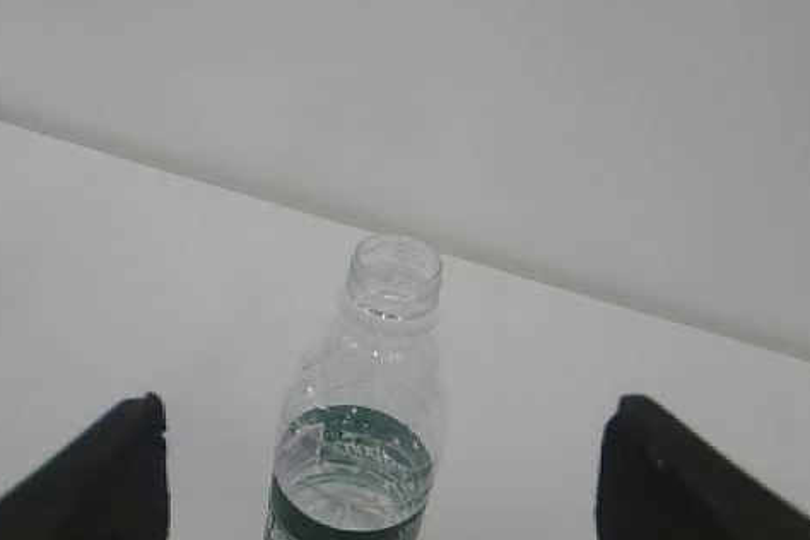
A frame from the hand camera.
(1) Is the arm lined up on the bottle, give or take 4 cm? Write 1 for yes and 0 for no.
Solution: 0
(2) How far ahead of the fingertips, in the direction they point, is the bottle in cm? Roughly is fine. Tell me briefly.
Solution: It's 13 cm.
